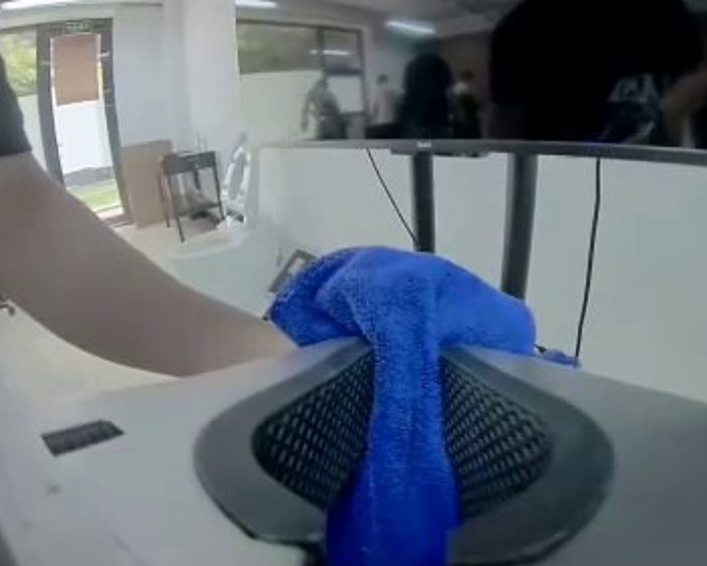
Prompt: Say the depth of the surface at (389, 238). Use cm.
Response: 132.1 cm.

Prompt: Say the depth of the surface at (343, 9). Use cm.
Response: 34.7 cm.

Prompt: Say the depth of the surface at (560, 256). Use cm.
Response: 75.7 cm.

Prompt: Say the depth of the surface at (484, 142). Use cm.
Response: 28.6 cm.

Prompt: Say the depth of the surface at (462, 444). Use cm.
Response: 10.3 cm.

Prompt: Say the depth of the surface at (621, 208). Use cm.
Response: 56.6 cm.

